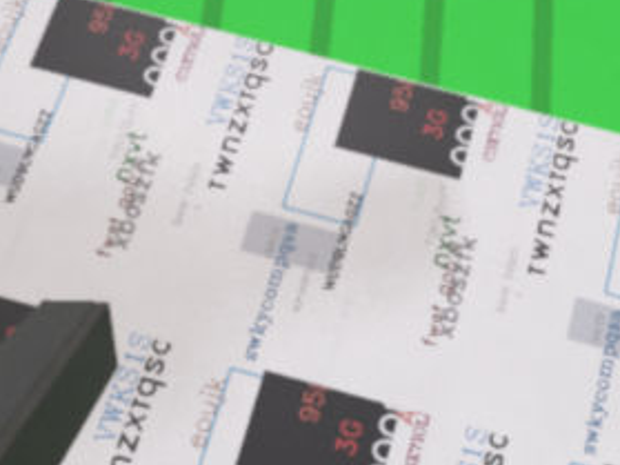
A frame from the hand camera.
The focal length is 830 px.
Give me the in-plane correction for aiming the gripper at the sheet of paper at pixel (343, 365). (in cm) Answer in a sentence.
Correction is 1.2 cm to the left and 4.6 cm down.
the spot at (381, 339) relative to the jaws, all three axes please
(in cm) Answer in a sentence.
0.3 cm to the left, 4.1 cm down and 7.3 cm forward to get there.
